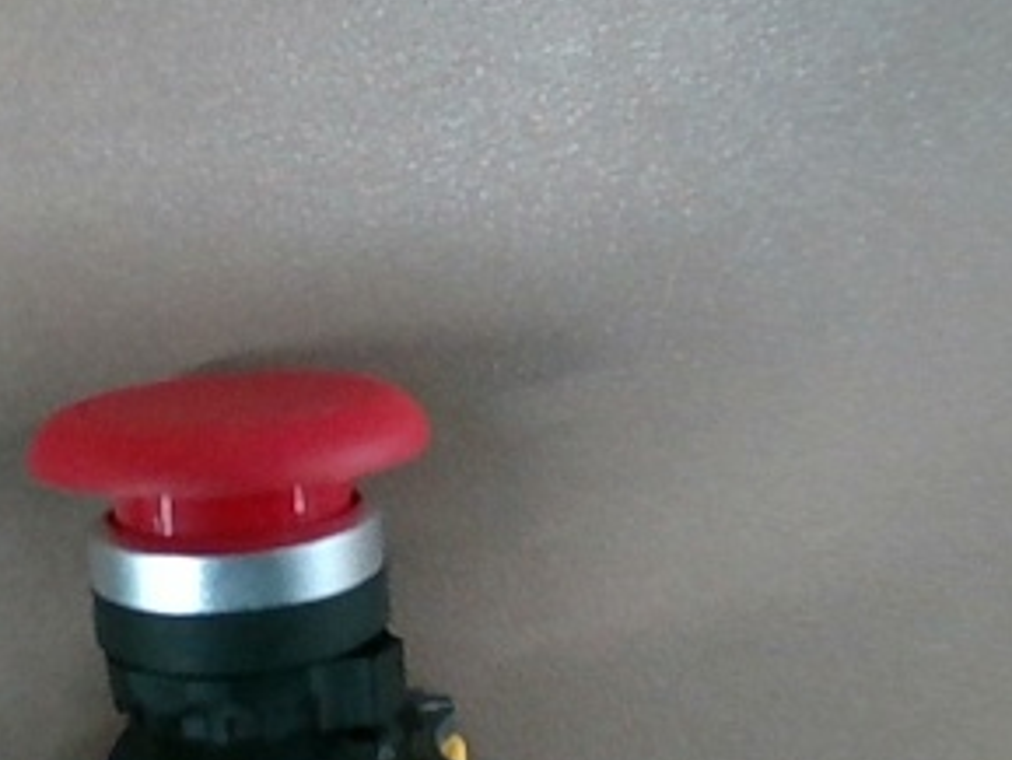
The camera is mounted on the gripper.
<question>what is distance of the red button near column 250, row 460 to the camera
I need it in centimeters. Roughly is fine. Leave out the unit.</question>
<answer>13</answer>
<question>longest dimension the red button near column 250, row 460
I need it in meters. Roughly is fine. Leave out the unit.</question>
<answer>0.04</answer>
